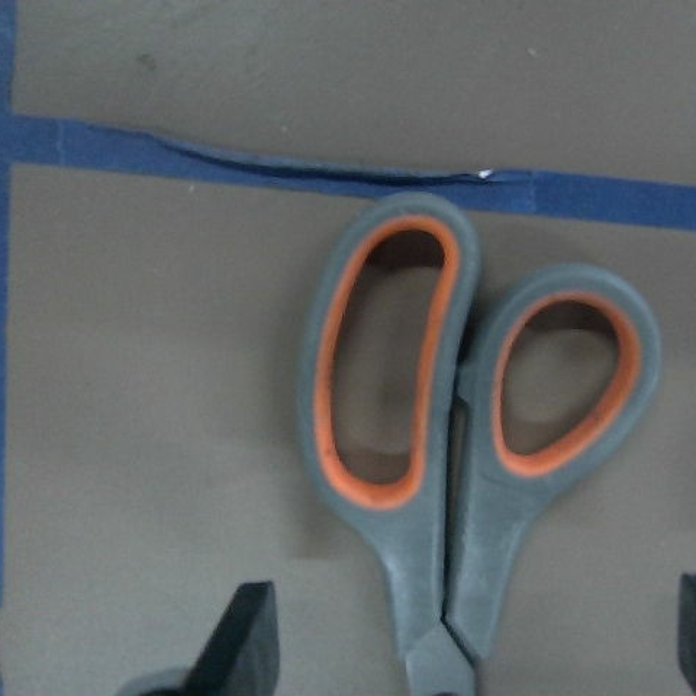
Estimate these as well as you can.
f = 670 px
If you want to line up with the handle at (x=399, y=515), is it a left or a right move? Left
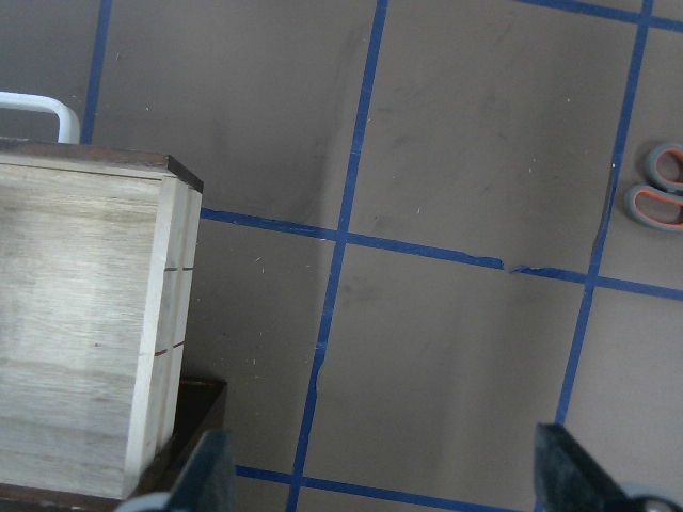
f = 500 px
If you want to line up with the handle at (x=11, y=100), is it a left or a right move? Left
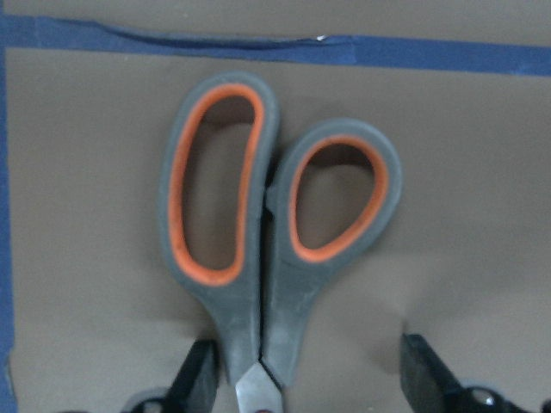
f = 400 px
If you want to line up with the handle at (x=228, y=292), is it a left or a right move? Left
